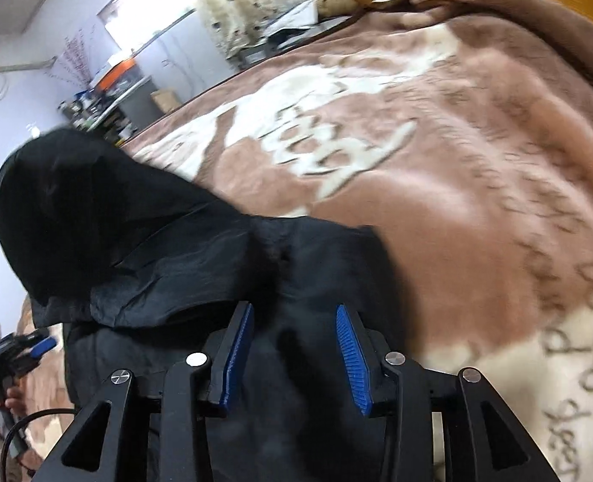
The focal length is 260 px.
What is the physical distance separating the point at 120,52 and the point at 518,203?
2.17 meters

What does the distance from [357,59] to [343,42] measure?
7.50 inches

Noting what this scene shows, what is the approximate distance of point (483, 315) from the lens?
5.97 inches

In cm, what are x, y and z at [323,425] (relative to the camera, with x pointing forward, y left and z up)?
(11.6, -1.5, -9.9)

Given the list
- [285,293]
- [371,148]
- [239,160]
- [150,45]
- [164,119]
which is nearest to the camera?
[285,293]

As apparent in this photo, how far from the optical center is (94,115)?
136.6 centimetres

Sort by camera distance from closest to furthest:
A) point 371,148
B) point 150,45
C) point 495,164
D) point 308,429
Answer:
point 308,429 → point 495,164 → point 371,148 → point 150,45

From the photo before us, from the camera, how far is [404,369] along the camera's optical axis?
70mm

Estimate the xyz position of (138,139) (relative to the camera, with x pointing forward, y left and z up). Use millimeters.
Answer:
(906, 660, 428)

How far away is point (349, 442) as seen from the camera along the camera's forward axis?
4.18 inches

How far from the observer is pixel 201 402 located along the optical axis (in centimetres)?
6.2

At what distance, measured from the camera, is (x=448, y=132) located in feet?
0.83

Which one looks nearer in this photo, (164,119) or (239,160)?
(239,160)

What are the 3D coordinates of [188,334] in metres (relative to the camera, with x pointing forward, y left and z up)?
(0.166, 0.076, -0.066)

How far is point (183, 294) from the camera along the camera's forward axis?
0.503ft

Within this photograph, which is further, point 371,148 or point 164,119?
point 164,119

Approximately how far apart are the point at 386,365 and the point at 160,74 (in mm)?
2068

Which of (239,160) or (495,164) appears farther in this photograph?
(239,160)

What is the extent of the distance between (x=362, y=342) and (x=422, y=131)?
28.6 centimetres

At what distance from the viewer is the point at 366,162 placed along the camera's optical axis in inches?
11.30

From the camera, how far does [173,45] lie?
1263mm

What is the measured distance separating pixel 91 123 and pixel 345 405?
2.20m

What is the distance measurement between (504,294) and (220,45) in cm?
174.8
